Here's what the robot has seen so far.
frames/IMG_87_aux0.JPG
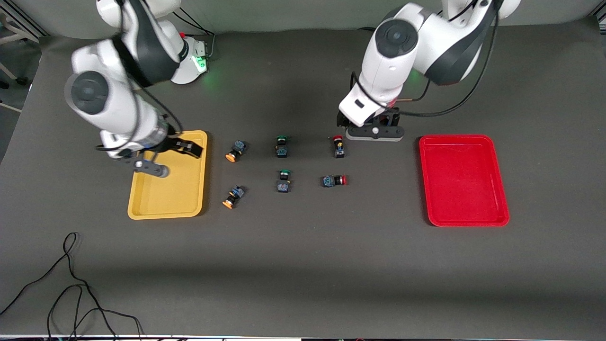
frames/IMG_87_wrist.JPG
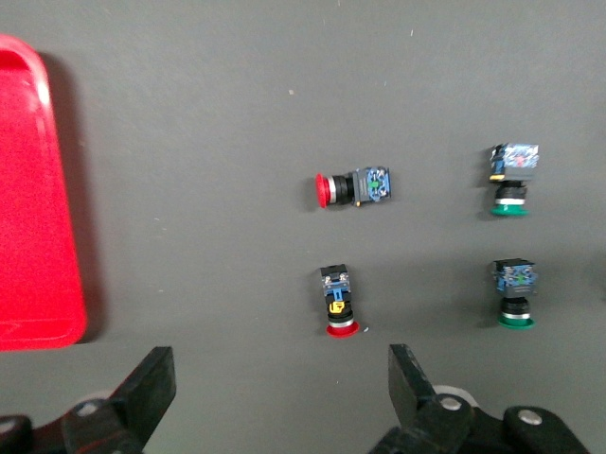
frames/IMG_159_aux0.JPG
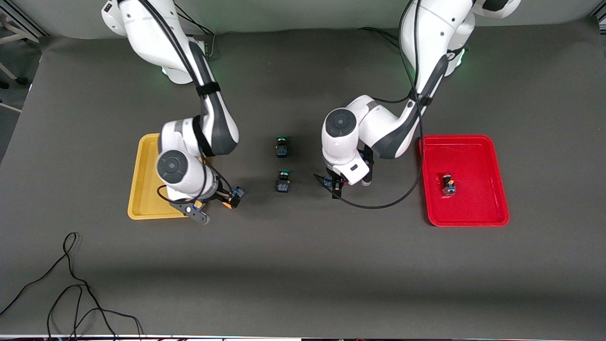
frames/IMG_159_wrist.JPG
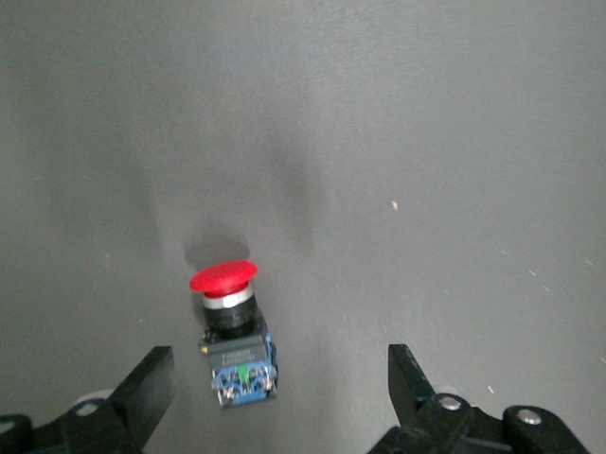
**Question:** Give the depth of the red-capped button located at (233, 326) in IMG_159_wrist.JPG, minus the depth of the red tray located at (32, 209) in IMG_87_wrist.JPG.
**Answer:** -21.1 centimetres

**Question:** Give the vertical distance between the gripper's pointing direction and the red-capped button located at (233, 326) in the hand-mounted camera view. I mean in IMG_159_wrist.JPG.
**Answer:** Up by 0.4 centimetres

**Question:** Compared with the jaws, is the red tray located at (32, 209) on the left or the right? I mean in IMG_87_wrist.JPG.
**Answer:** Left

